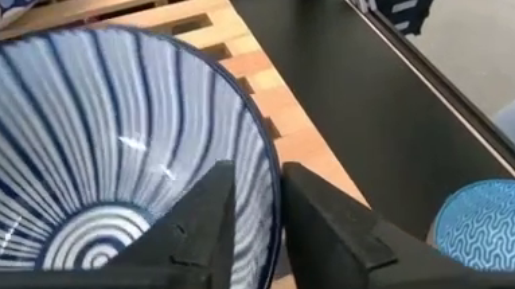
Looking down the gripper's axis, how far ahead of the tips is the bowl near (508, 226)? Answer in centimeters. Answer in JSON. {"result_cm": 15.2}
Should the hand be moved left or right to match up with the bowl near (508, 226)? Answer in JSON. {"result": "right"}
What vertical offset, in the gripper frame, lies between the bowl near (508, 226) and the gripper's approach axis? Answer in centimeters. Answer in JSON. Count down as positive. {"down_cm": 12.4}
